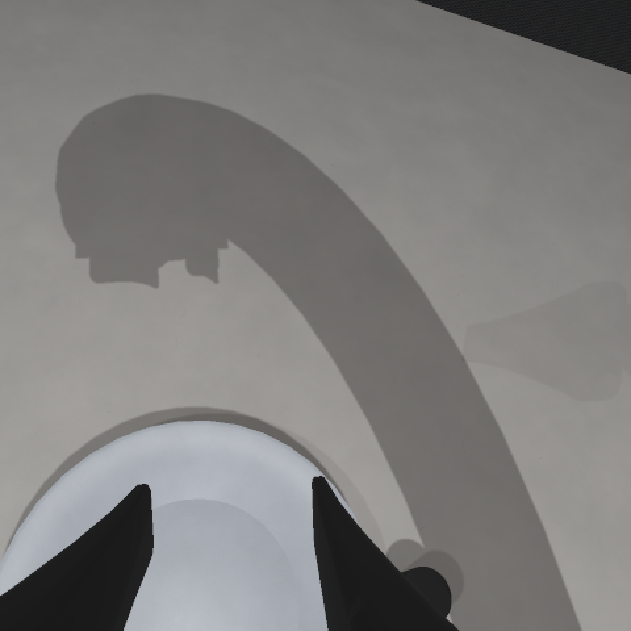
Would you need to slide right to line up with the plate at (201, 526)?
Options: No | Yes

No

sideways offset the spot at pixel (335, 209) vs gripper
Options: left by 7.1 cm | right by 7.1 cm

right by 7.1 cm

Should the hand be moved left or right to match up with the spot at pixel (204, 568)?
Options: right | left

left

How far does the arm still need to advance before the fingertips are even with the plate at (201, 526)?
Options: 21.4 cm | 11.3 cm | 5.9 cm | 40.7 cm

21.4 cm

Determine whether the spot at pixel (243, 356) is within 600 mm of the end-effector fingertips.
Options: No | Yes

Yes

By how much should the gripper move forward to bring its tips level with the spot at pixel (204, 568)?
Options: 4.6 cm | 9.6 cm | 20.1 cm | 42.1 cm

20.1 cm

